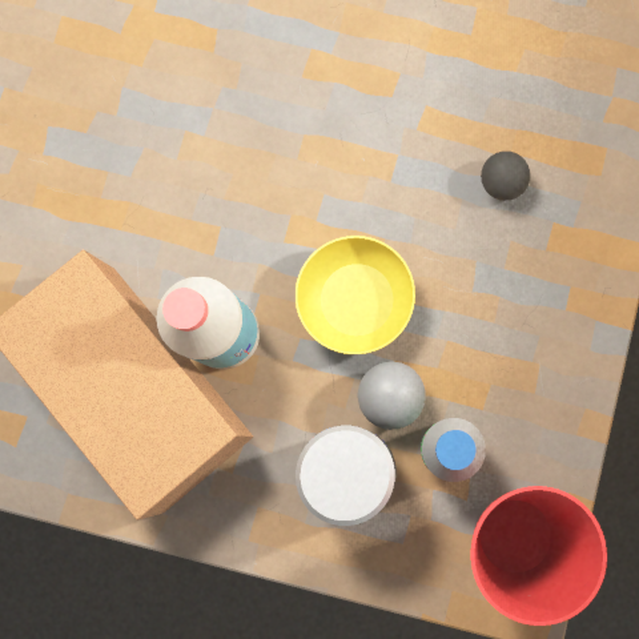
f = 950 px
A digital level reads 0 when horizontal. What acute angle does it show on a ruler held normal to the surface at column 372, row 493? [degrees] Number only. 90
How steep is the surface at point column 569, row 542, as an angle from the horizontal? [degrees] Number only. 84
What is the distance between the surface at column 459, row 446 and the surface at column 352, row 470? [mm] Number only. 83
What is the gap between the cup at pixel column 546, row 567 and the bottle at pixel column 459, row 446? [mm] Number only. 26
